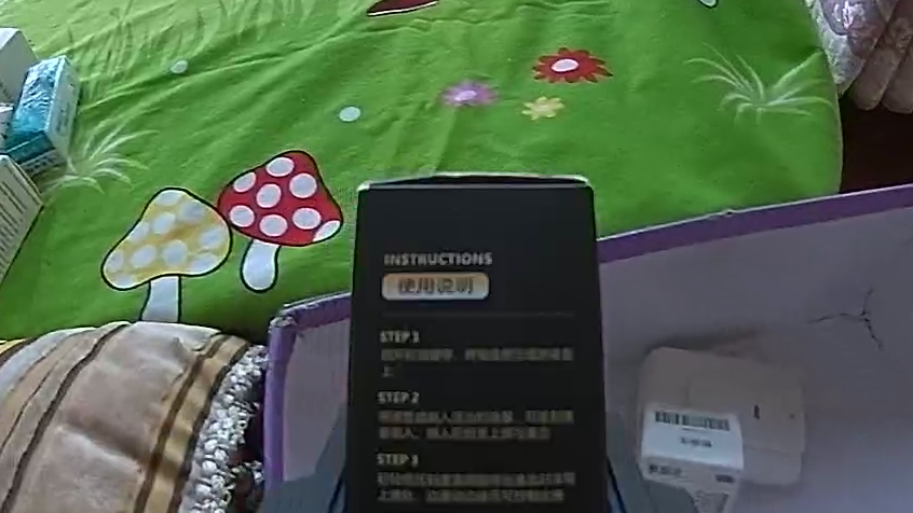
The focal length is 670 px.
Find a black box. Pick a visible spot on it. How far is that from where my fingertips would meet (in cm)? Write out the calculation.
Where the fingertips would meet: at (487, 435), depth ≈ 12.9 cm
Black box: at (473, 432), depth ≈ 9.1 cm
Forward = object depth - fingertip depth = 9.1 - 12.9 = -3.8 cm
Right of the fingertips ≈ -0.2 cm
Down from the fingertips ≈ -1.1 cm
Distance = √(forward² + right² + down²) = √((-3.8)² + (-0.2)² + (-1.1)²) = 4.0 cm
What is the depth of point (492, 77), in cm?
31.0
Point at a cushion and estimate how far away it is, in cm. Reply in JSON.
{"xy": [59, 452], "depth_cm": 15.7}
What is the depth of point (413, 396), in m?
0.093
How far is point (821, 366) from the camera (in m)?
0.317
